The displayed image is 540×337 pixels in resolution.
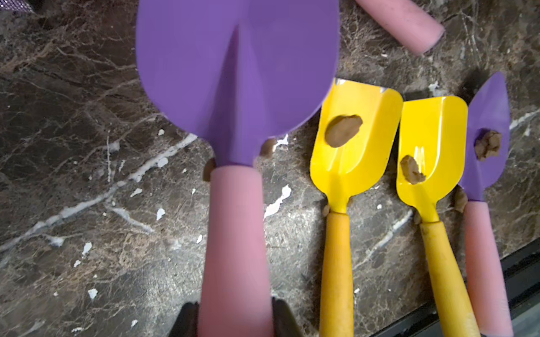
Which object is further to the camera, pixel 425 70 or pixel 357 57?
pixel 425 70

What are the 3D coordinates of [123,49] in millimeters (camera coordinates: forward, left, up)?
(185, 105, 80)

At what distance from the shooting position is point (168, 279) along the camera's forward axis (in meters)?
0.207

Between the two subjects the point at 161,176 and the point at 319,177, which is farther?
the point at 319,177

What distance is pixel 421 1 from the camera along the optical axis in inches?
10.79

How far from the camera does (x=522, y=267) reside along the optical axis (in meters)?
0.337

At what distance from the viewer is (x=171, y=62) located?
0.095 m

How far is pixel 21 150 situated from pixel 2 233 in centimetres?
5.4

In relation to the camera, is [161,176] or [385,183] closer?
[161,176]

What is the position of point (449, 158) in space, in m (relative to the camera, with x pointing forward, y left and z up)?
(0.278, -0.156, 0.009)

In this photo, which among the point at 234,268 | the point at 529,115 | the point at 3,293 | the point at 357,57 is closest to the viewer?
the point at 234,268

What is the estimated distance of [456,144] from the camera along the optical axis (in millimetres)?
273

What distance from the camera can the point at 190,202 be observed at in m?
0.209

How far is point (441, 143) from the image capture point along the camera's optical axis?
0.276 m

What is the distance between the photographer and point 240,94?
9.4 cm

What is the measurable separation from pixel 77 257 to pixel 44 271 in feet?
0.073

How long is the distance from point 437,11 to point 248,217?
0.295 meters

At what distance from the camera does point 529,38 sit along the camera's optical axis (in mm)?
323

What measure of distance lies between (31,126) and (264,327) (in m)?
0.195

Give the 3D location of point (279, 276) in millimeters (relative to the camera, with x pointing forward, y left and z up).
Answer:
(240, -6, -83)

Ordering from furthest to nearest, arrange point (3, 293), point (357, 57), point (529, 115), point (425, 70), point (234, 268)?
point (529, 115) > point (425, 70) > point (357, 57) > point (3, 293) > point (234, 268)

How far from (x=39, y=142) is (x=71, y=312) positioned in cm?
11.4

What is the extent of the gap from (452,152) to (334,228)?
0.129 metres
